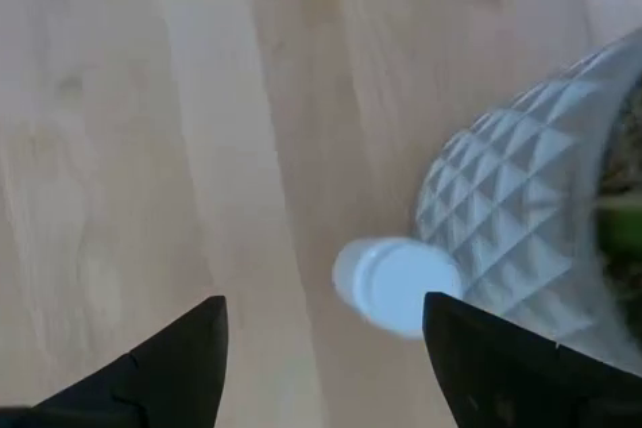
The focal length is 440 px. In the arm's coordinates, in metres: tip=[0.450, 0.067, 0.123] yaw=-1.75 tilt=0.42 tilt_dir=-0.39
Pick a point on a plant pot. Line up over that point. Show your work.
Plant pot: pixel (522, 214)
Going straight down, the gripper lands at: (280, 280)
Offset right in the picture ≈ 0.069 m
Offset up in the picture ≈ 0.027 m
Picture right, in the arm's axes = (cos(yaw), sin(yaw)) = (cos(-1.75), sin(-1.75)) = (-0.178, -0.984)
Picture up, in the arm's axes = (-sin(yaw), cos(yaw)) = (0.984, -0.178)
Move = offset right × picture right + offset up × picture up = 0.069 × (-0.178, -0.984) + 0.027 × (0.984, -0.178) = (0.014, -0.073) m
Target = tip + move = (0.450, 0.067) + (0.014, -0.073) = (0.464, -0.006) m
Distance to move = √(0.014² + (-0.073)²) = 0.074 m
Already lined up (within 0.02 m)? 0.074 ≥ 0.02, so no
